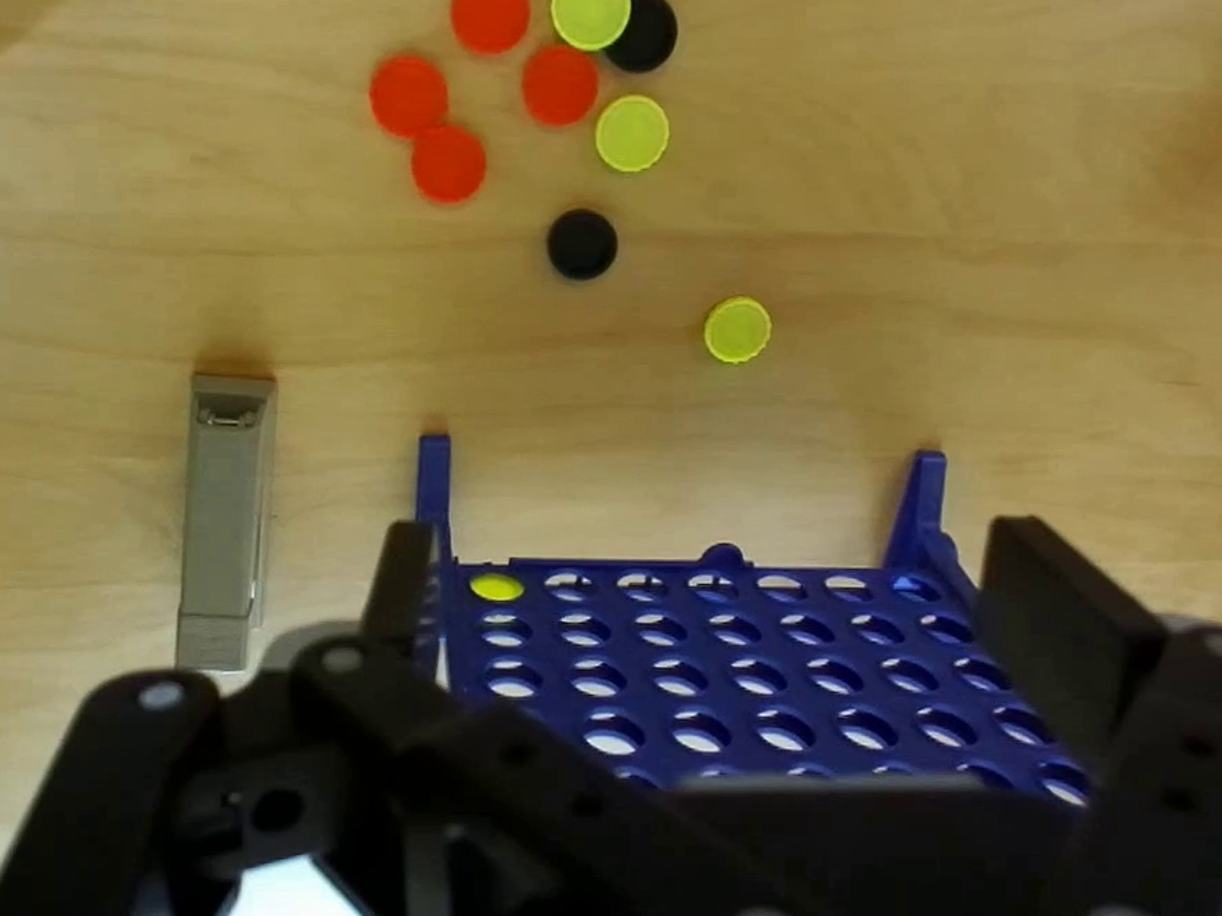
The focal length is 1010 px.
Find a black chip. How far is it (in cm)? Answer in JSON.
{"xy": [638, 53], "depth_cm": 42.4}
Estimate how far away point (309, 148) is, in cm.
43.0
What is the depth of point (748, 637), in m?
0.445
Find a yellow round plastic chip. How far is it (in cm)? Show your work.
Position in the image: (633, 129)
Opposite edges: (605, 160), (659, 106)
Span in pixels = √((659 − 605)² + (160 − 106)²) = 76 px
Real span ≈ 3.3 cm
Depth = focal length × real span ÷ span in pixels = 1010 × 3.3 ÷ 76 = 43.9 cm
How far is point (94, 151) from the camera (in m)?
0.420
